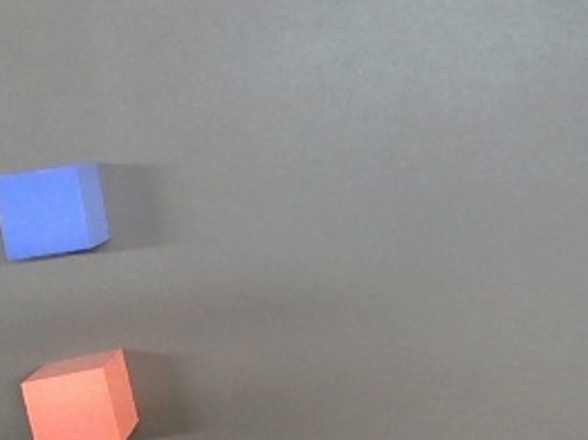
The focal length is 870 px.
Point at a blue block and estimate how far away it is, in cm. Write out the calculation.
Location: (52, 209)
Edges: (1, 220), (101, 203)
Size in pixels = √((101 − 1)² + (220 − 203)²) = 101 px
True size ≈ 6.9 cm
Distance from the camera = focal length × true size ÷ size in pixels = 870 × 6.9 ÷ 101 = 59.4 cm
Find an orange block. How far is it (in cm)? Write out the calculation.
Location: (81, 411)
Edges: (30, 417), (131, 394)
Size in pixels = √((131 − 30)² + (417 − 394)²) = 104 px
True size ≈ 7.4 cm
Distance from the camera = focal length × true size ÷ size in pixels = 870 × 7.4 ÷ 104 = 61.9 cm
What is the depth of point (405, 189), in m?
0.668
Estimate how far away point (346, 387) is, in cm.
69.0
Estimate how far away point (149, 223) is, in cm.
67.3
